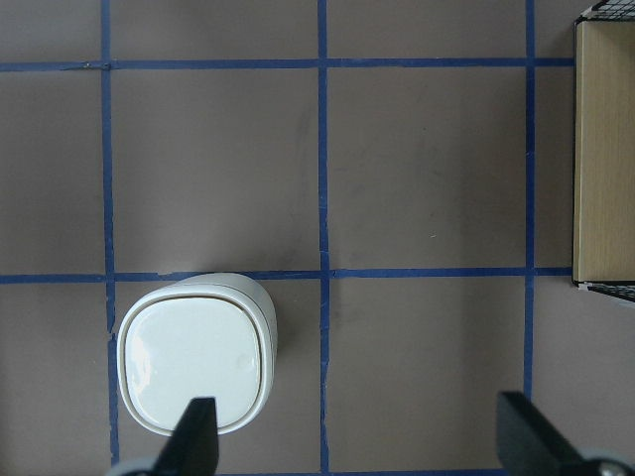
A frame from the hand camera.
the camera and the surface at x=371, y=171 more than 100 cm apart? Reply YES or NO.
NO.
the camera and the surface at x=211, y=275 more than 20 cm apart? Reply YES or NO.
YES.
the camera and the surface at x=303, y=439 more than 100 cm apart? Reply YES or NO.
NO.
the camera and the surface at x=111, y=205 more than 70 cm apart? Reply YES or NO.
NO.
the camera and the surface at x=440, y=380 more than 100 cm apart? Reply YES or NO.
NO.
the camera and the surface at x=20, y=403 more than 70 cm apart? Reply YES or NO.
NO.
